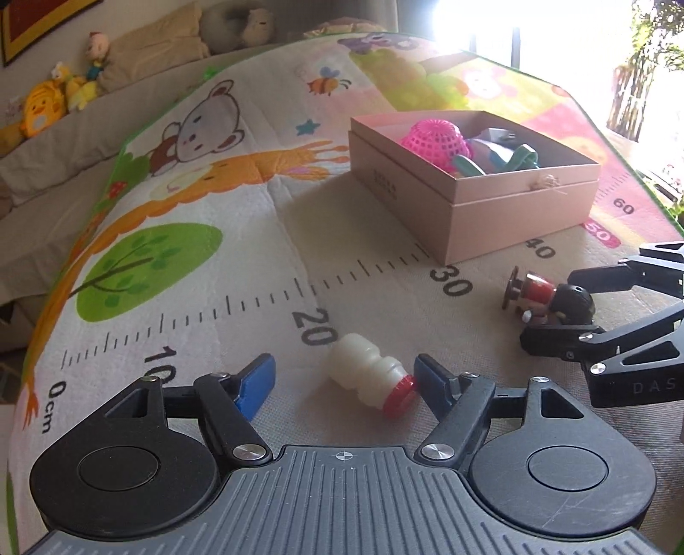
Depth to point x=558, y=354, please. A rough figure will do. approx. 13 cm
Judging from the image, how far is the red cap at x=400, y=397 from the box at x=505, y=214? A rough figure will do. approx. 16 cm
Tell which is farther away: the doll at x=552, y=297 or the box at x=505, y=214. the box
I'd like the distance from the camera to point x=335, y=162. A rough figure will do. approx. 39 cm
